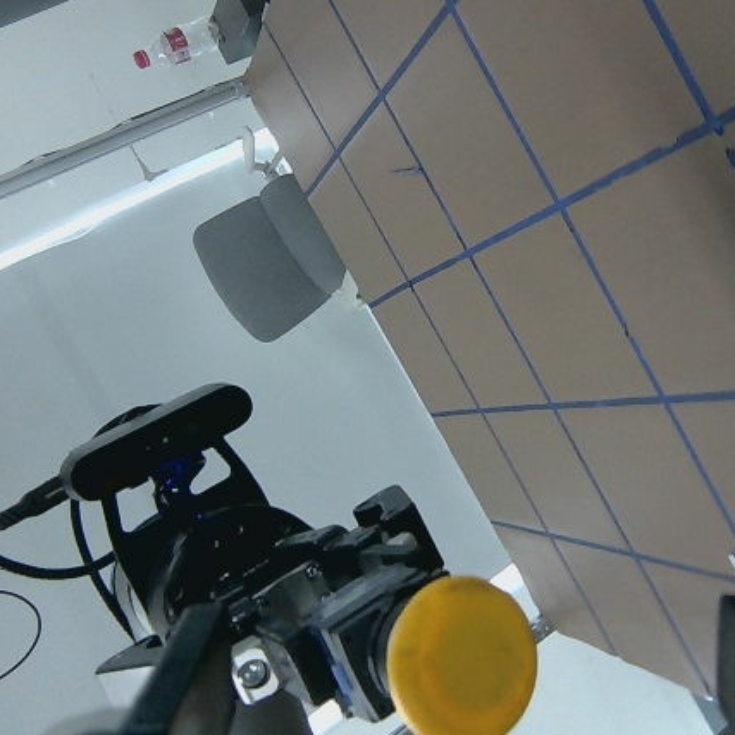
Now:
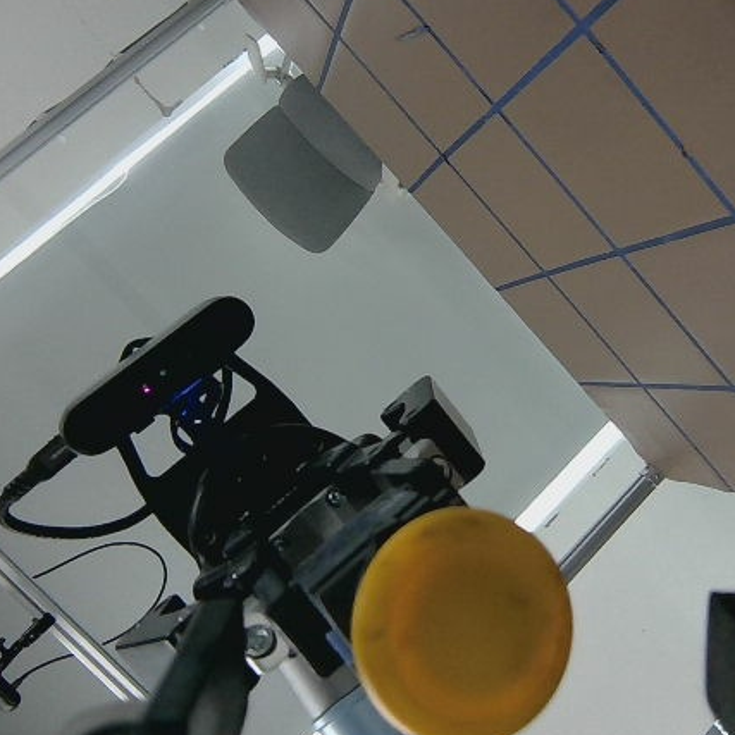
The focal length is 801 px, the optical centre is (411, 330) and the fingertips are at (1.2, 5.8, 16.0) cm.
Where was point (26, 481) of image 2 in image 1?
[18, 513]
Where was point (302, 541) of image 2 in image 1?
[279, 603]
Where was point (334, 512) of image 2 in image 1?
[310, 583]
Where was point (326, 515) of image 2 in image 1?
[302, 585]
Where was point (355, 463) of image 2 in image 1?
[341, 544]
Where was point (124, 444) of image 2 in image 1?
[109, 497]
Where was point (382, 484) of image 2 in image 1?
[370, 563]
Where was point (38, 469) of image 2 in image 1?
[31, 504]
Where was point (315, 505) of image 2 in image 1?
[296, 575]
